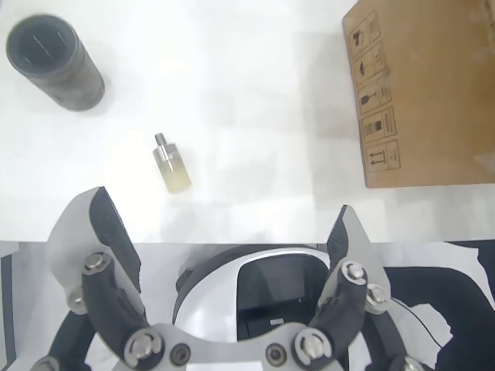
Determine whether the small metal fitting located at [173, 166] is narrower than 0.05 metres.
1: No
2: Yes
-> 2
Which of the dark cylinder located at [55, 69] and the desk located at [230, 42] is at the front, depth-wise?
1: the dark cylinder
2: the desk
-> 1
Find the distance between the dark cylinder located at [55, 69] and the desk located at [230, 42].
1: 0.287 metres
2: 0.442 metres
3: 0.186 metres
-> 3
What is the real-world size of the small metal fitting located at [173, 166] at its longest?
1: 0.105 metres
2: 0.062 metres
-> 2
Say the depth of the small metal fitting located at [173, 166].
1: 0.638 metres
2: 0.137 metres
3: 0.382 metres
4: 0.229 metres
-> 4
